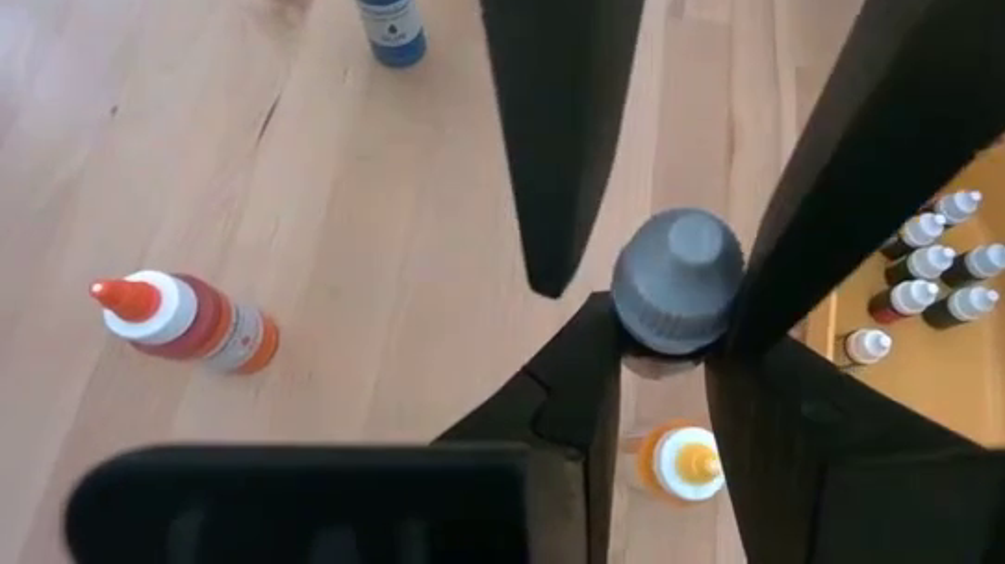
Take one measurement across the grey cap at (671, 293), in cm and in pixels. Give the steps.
Actual size ≈ 2.0 cm
Edge pixels: (652, 351), (699, 210)
Size in pixels = √((699 - 652)² + (351 - 210)²) = 149 px
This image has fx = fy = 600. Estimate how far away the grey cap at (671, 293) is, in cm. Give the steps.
Distance = focal length × actual size / size in pixels = 600 × 2.0 / 149 = 8.1 cm
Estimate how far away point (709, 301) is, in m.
0.077
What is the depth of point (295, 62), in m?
0.379
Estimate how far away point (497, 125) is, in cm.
37.9
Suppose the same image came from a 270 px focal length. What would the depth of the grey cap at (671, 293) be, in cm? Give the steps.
Distance = focal length × actual size / size in pixels = 270 × 2.0 / 149 = 3.6 cm
